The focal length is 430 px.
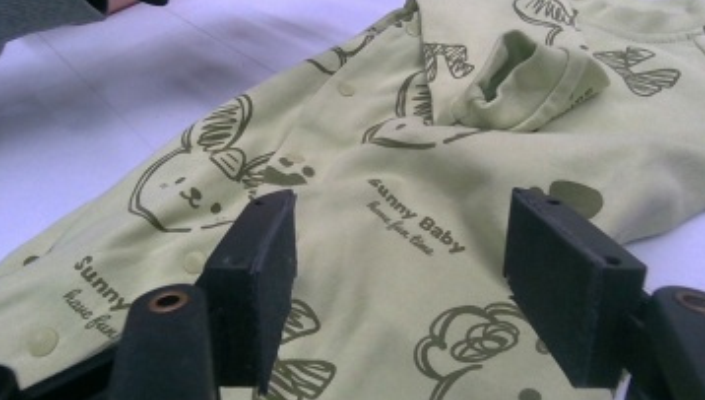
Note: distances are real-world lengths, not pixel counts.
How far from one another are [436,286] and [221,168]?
11.0 centimetres

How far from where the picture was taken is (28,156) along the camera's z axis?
25.7 centimetres

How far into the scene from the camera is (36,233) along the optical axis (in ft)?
0.709

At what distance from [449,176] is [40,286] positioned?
6.32 inches

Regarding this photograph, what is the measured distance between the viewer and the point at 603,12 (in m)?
0.263

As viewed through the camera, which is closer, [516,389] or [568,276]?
[568,276]

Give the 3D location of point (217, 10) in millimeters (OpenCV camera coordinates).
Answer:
(-112, -157, 354)

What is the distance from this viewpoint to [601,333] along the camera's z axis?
0.070 m

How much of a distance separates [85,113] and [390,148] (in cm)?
21.1

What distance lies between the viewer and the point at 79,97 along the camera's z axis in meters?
0.293

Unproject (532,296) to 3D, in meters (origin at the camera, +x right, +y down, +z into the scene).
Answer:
(0.038, 0.020, 0.089)

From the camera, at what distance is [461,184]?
17.7 centimetres

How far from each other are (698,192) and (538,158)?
0.225 feet

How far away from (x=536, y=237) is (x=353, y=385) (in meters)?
0.088

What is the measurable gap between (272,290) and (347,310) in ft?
0.277

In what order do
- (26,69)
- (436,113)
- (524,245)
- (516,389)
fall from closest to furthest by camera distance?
(524,245) < (516,389) < (436,113) < (26,69)

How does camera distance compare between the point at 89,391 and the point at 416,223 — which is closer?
the point at 89,391

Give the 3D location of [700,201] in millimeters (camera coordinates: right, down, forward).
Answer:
(142, 1, 170)

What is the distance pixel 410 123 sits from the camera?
21.8 cm

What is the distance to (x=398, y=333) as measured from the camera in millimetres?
156

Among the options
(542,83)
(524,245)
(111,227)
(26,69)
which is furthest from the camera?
(26,69)

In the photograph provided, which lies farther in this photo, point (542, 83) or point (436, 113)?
point (436, 113)

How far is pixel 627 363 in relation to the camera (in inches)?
2.70
